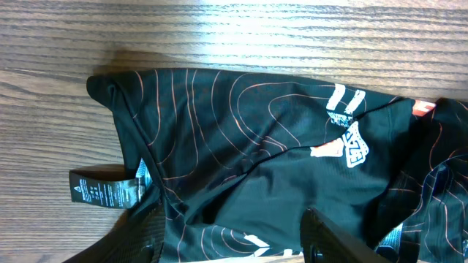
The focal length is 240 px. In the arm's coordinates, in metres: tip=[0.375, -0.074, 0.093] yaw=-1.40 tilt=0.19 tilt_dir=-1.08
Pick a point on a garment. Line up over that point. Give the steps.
Garment: at (227, 131)
Spot straight below the gripper: (213, 138)
Error right in the image ≈ 0.010 m
Error up in the image ≈ 0.004 m
Image right, in the arm's axes = (cos(yaw), sin(yaw)) = (cos(-1.40), sin(-1.40)) = (0.170, -0.985)
Image up, in the arm's axes = (-sin(yaw), cos(yaw)) = (0.985, 0.170)
Move = error right × image right + error up × image up = 0.010 × (0.170, -0.985) + 0.004 × (0.985, 0.170) = (0.006, -0.009) m
Target = tip + move = (0.375, -0.074) + (0.006, -0.009) = (0.381, -0.083) m
Distance to move = √(0.006² + (-0.009)²) = 0.011 m
Lined up before the move (within 0.02 m)? 0.011 < 0.02, so yes
